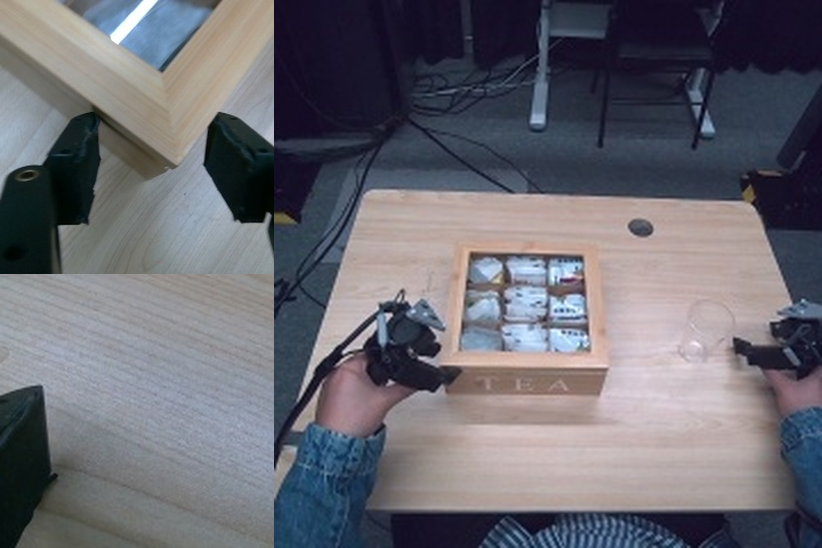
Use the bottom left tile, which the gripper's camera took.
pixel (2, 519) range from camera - 7.0 cm
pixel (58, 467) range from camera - 10.6 cm
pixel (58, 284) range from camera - 13.1 cm
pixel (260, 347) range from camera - 11.6 cm
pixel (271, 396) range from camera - 10.9 cm
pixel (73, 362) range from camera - 11.8 cm
